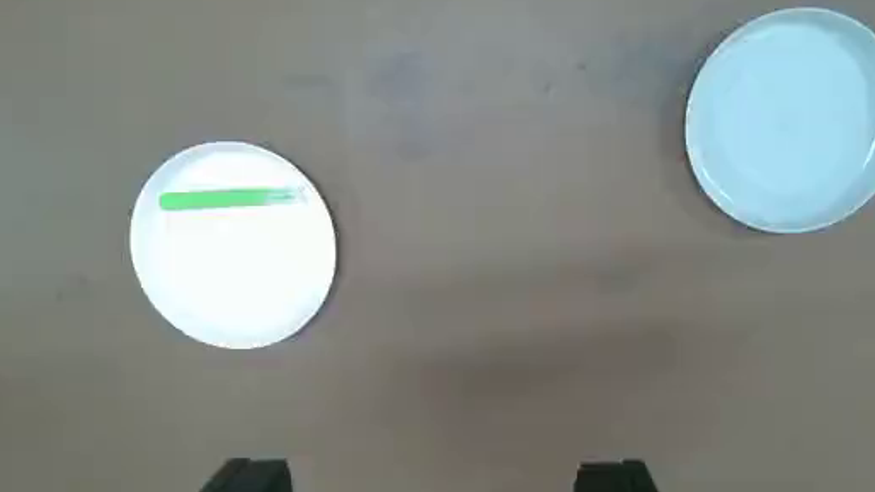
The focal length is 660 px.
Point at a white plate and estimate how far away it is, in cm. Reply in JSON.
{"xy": [232, 276], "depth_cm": 59.4}
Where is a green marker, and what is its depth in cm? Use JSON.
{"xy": [228, 200], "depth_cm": 58.3}
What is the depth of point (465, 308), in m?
0.598
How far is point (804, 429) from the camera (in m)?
0.607
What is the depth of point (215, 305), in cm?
59.8
